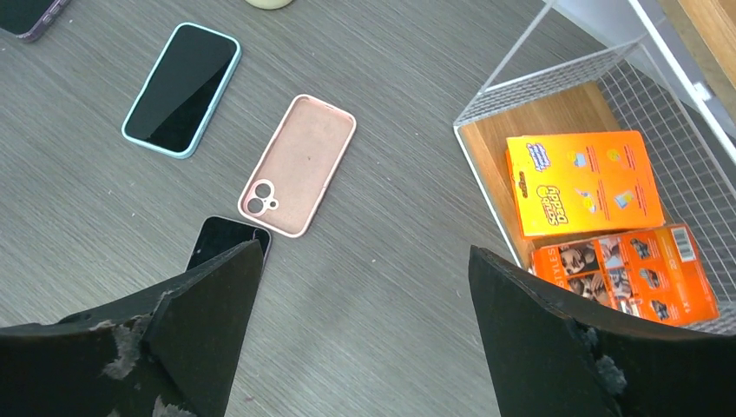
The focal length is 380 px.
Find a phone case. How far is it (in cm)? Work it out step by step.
Pixel: (295, 169)
Edges: (266, 226), (327, 104)
Apparent span = sqrt((327 - 266)**2 + (226 - 104)**2) = 136 px
True span ~ 15.2 cm
Distance = focal length * true span / apparent span = 380 * 15.2 / 136 = 42.5 cm
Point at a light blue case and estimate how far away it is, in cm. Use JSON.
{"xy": [180, 155], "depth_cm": 38.9}
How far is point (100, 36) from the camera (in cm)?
41.9
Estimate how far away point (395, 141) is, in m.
0.427
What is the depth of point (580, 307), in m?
0.084
